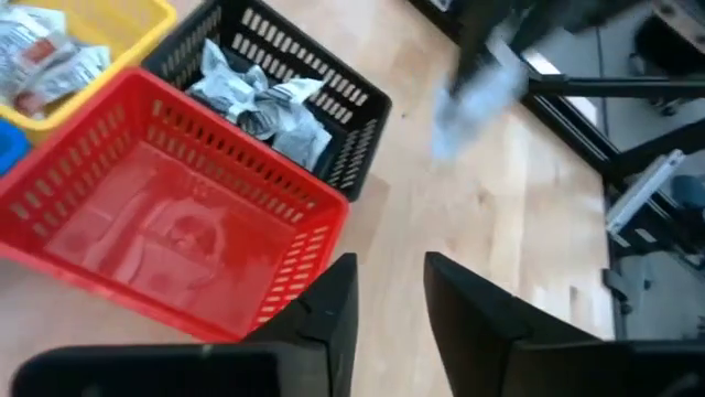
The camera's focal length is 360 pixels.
In this photo, does the point at (63, 20) lie less than 7 in from the point the shot was taken from? True or false?
False
How far is the point at (384, 339) from me, looking through this camera?
About 11.1 in
hey which is further back, the point at (675, 51) or the point at (353, 191)
The point at (353, 191)
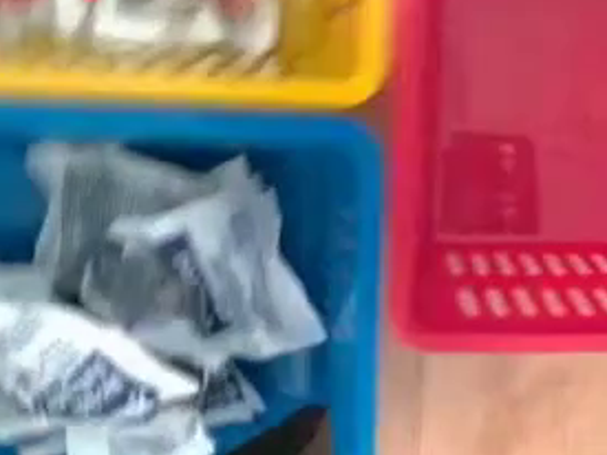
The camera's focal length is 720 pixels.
In this photo, does the point at (303, 286) lie less than 10 in from the point the shot was taken from? True or false?
True
How far is the point at (321, 325) from me, looking through this camera?
About 7.1 in
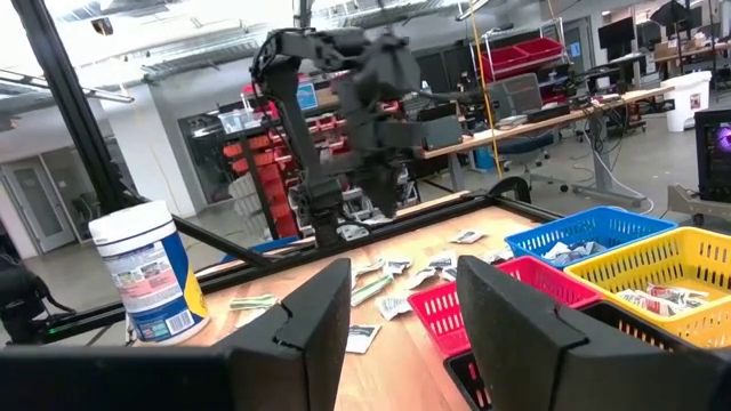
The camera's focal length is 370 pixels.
In this photo, does the point at (322, 184) lie less than 67 in from the point the shot was taken from? True or false?
True
How far is the point at (596, 292) from me, looking through this camera?
About 12.7 in
